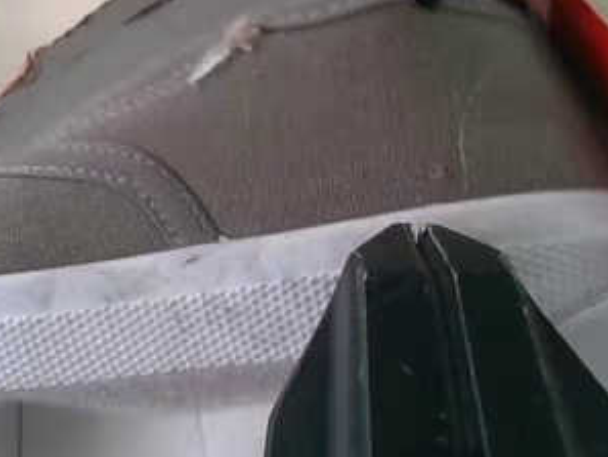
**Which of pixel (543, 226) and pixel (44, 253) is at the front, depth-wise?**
pixel (543, 226)

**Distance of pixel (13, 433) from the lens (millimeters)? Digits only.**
236

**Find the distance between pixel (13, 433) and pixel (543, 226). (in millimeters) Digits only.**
182

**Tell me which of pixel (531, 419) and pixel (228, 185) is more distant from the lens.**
pixel (228, 185)

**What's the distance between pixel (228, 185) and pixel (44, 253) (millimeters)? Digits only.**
37

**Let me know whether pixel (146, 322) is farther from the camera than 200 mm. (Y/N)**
N

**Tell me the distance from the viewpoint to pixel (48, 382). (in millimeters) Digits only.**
125

